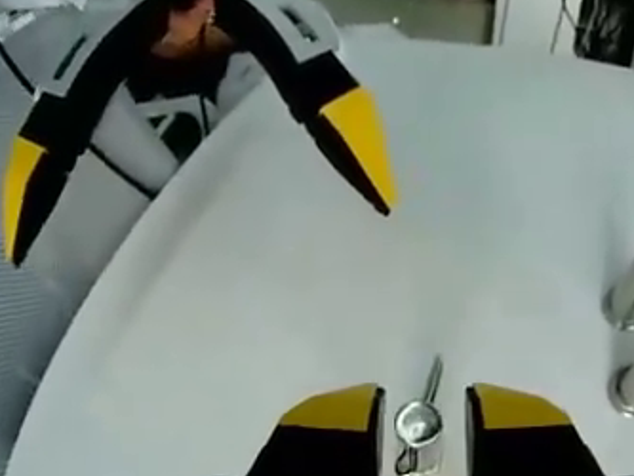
Distance, the thin cotter pin at pixel 431,376 to the surface at 103,122? No need to be exact.
=> 28 centimetres
camera to the thin cotter pin at pixel 431,376 distance pls
No need to be exact.
=> 17 centimetres
Pick the farther one: the surface at 94,347 or the surface at 583,416.
=> the surface at 94,347
Find the distance between the surface at 583,416 and the surface at 581,147. No need to be exact.
=> 21 centimetres
the depth at the surface at 113,305? No need to be exact.
=> 23 centimetres
Could you estimate how far the surface at 423,297 is from the camera? No need to be exact.
=> 20 centimetres
How much distance separates the camera from the surface at 442,119? No need to be exact.
=> 30 centimetres
Checking: how far is the surface at 581,147 from my camera right now? No need to be exact.
=> 25 centimetres
